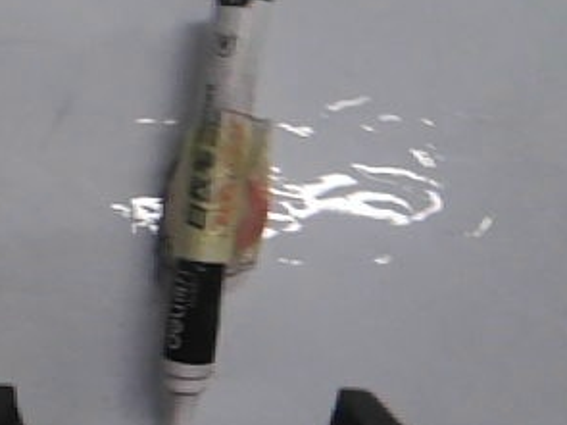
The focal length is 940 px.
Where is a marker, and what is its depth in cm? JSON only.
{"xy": [206, 204], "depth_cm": 24.8}
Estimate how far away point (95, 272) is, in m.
0.270
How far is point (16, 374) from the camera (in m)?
0.269
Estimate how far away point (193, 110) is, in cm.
27.2
